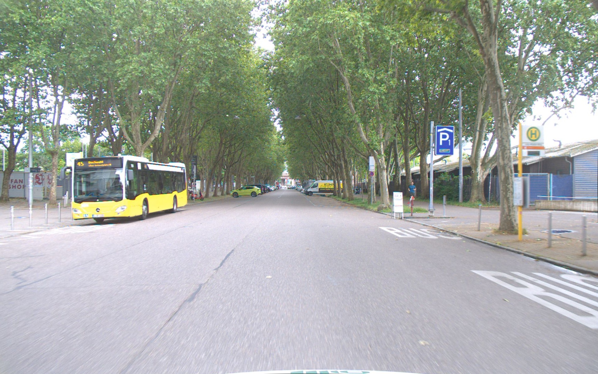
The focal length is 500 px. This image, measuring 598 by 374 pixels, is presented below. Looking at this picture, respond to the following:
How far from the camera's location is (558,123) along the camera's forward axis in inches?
1576

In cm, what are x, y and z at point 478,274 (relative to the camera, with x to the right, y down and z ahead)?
(322, 159, 930)

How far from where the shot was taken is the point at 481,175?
38.3m

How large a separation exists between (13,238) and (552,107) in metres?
41.8

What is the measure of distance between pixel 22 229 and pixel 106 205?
3426 mm

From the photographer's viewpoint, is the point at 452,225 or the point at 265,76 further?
the point at 265,76

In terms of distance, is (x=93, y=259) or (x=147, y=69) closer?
(x=93, y=259)

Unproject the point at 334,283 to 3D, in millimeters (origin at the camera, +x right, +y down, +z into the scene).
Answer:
(487, 1511, 8049)

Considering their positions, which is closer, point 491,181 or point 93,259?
point 93,259

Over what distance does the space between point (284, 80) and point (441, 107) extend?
616 inches

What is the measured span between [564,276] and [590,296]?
1976mm

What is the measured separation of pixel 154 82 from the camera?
33873 millimetres

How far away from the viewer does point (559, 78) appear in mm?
36993

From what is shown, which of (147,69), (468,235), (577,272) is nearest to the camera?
(577,272)

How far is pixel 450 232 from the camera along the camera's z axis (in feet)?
61.6

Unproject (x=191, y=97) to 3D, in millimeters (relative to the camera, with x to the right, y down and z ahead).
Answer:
(-10684, -7855, 47777)

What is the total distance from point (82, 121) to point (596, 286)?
171ft

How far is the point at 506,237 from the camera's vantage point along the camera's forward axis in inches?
625

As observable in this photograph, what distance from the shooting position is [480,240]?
51.8 ft

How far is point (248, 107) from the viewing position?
2019 inches

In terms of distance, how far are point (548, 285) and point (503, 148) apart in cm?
952

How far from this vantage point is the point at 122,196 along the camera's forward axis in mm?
22718

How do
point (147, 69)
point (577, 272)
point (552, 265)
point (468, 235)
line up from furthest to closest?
point (147, 69) → point (468, 235) → point (552, 265) → point (577, 272)
